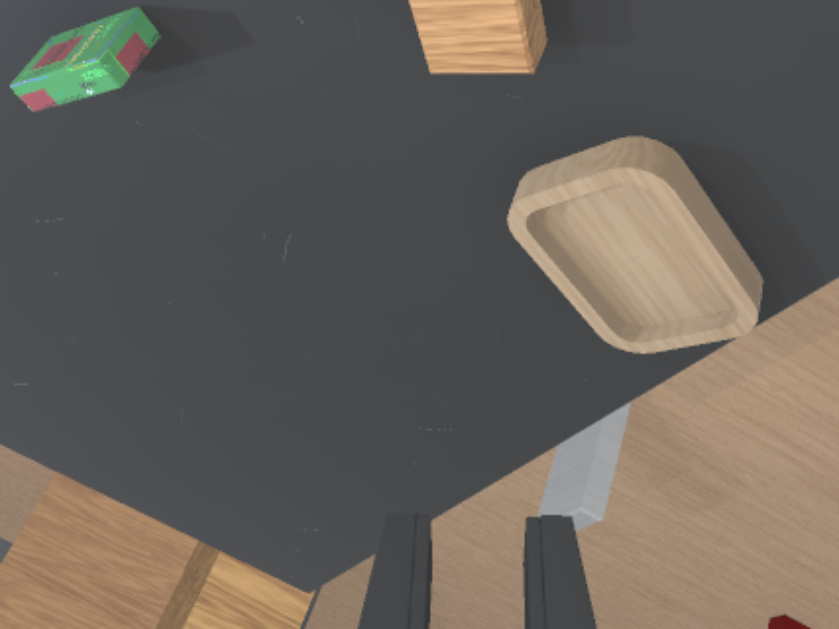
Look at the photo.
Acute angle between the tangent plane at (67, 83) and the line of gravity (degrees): 90
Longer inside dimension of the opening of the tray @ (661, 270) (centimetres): 9.3
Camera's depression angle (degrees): 34
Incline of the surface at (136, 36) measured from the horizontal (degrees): 90
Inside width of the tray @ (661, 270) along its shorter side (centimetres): 6.2
